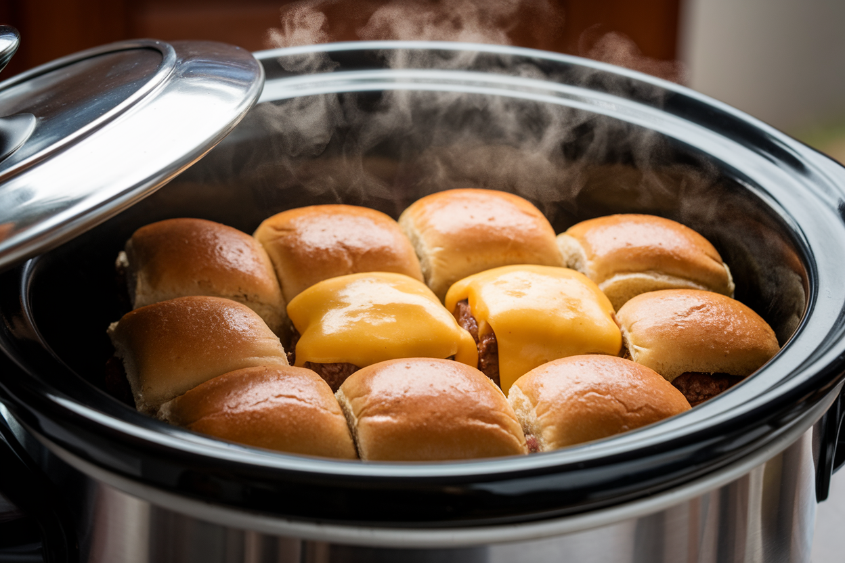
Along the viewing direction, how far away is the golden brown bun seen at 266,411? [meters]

0.365 m

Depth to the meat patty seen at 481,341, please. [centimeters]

43.1 cm

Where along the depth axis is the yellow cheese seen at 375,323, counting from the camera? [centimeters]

41.8 cm

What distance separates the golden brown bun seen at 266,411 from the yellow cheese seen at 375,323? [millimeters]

68 mm

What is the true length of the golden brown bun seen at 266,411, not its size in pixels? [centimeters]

5.9 cm

